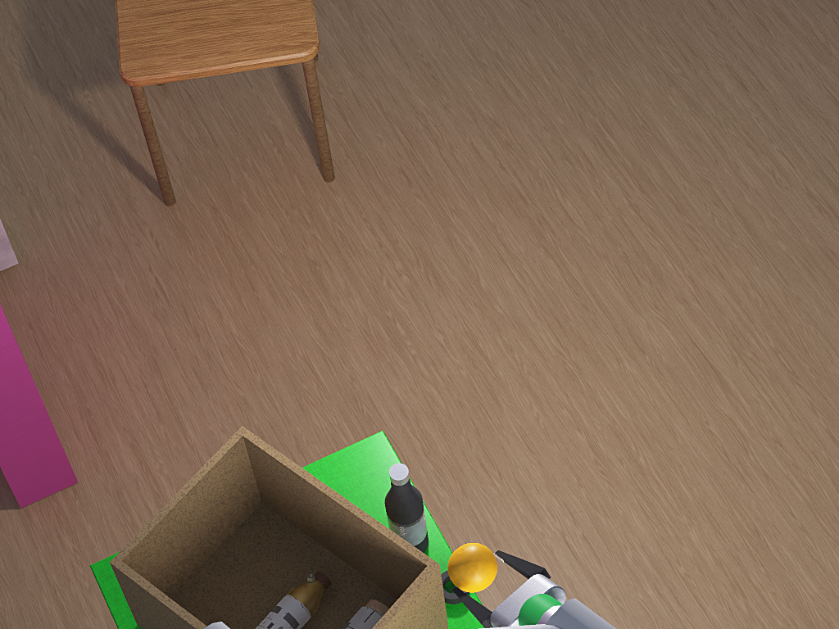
(1) Depth estimate for the point at (300, 459), please. Roughly is fine.
Solution: About 427 centimeters.
(2) Which has the larger distance to the camera, the bottle at (405, 509) or the point at (791, 601)?
Solution: The point at (791, 601).
(3) What depth would a depth sensor at the camera report for the point at (785, 72)? Roughly is fine.
Solution: About 478 centimeters.
(4) Depth check: which is nearer the camera, the point at (333, 540) or the point at (135, 433)?
Solution: The point at (333, 540).
(5) In this picture, how far from the camera is the point at (584, 595)? Roughly is fine.
Solution: About 404 centimeters.
